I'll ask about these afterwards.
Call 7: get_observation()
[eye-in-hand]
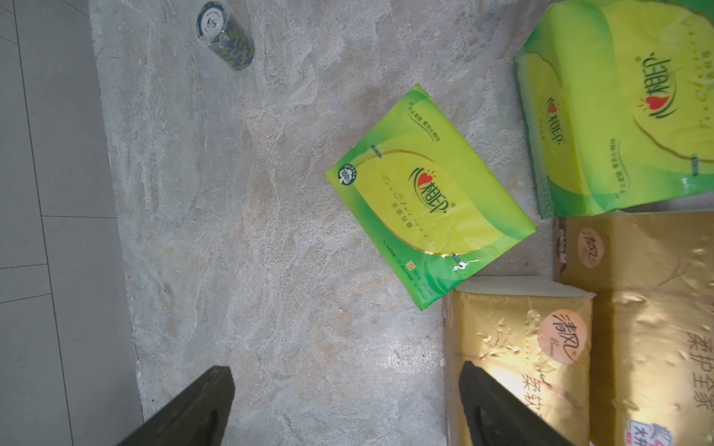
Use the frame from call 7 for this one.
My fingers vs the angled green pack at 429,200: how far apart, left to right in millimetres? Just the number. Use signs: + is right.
+58

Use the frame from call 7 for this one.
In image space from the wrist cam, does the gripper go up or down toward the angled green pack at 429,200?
up

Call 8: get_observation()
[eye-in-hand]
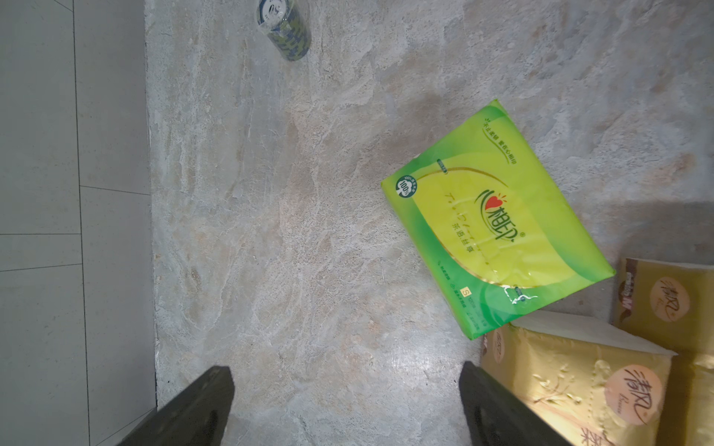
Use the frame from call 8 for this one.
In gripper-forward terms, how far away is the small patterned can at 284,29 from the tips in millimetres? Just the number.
227

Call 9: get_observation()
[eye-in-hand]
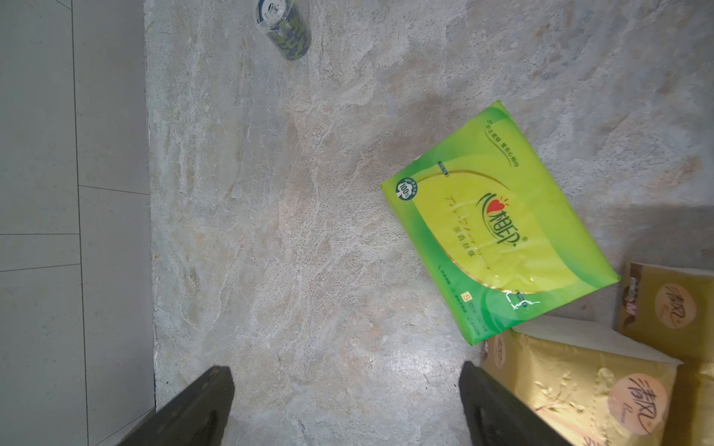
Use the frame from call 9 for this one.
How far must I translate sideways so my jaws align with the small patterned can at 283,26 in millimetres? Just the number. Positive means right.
-60

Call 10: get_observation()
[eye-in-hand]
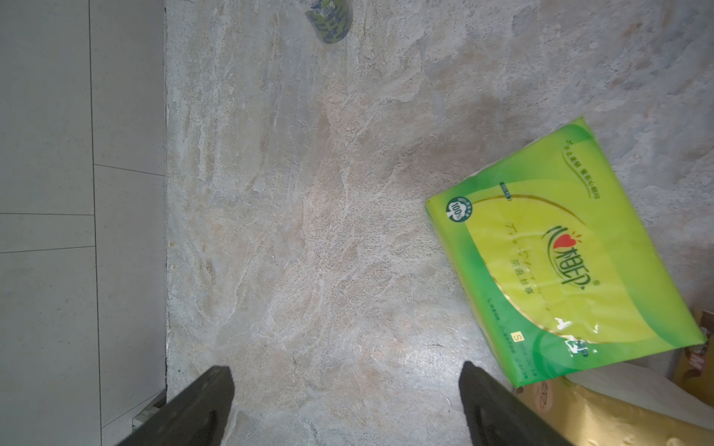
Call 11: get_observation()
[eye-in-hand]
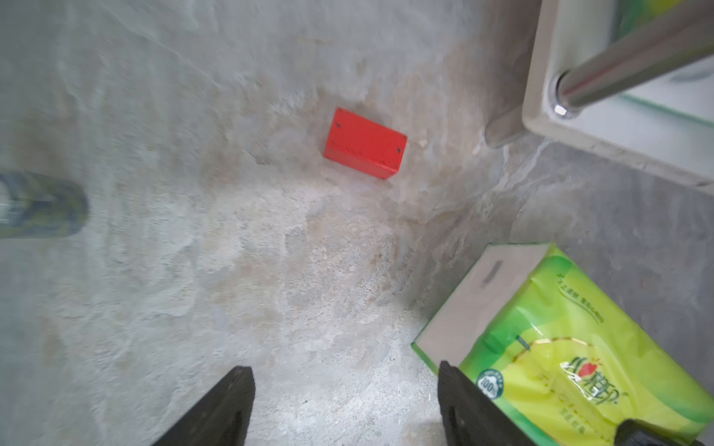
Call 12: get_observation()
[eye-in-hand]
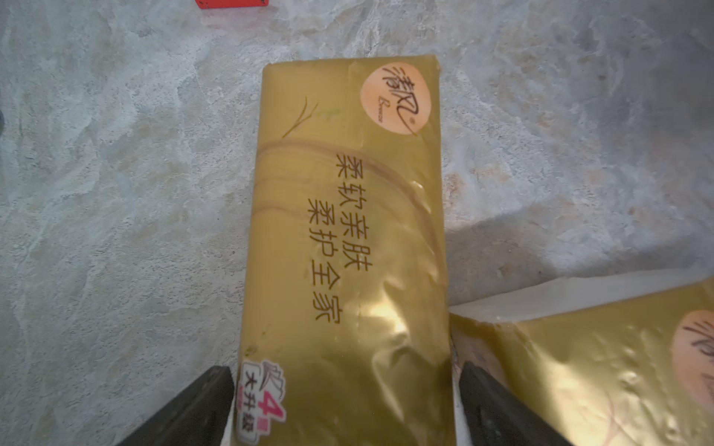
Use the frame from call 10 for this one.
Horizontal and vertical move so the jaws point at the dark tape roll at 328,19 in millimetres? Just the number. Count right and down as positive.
[-18, -146]

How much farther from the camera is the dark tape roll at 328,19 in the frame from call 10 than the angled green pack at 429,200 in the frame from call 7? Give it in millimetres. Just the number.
40

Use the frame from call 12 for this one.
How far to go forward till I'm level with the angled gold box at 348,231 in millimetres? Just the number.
19

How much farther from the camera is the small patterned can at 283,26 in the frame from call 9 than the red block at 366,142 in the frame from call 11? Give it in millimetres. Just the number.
51

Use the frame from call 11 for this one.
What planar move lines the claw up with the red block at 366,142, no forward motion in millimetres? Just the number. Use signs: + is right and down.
[+13, -61]

